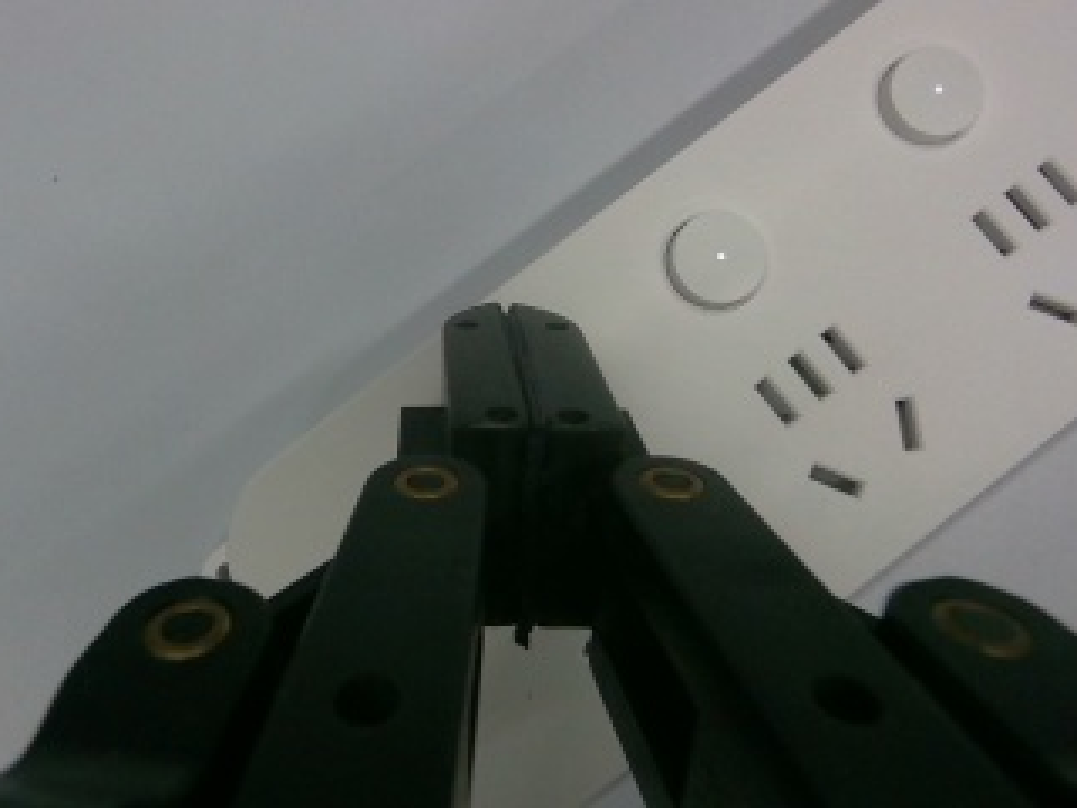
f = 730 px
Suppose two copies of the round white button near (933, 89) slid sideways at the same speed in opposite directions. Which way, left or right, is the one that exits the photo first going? Right
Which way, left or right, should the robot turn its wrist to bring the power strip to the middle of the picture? Right
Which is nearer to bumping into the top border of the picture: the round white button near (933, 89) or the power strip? The round white button
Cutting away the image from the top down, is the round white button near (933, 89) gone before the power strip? Yes
